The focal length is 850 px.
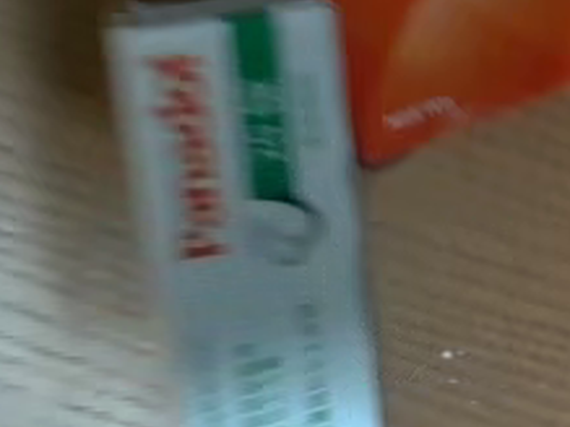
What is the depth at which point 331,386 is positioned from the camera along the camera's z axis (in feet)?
0.341

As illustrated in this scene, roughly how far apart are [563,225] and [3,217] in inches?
3.90

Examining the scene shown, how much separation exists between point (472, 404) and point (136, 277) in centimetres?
6.8

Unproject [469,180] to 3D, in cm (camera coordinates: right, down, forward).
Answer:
(3.3, -0.6, 15.1)

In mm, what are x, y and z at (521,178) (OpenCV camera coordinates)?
(42, -6, 152)

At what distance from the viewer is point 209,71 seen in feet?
0.295

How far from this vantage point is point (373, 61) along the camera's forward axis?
11.3cm

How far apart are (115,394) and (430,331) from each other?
0.190ft

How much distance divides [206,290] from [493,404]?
87mm

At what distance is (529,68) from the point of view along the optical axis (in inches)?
4.62

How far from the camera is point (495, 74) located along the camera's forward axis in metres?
0.117

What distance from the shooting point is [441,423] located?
162mm

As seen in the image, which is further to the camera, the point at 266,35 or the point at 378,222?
the point at 378,222

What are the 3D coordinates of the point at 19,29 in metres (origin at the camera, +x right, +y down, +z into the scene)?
(-0.042, -0.029, 0.131)

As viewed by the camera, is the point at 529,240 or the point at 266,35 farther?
the point at 529,240

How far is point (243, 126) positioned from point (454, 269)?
0.244 feet

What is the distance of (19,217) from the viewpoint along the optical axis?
0.139 metres

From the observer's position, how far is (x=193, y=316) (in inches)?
3.84

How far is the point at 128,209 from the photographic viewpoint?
141 mm

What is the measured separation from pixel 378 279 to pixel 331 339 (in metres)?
0.052
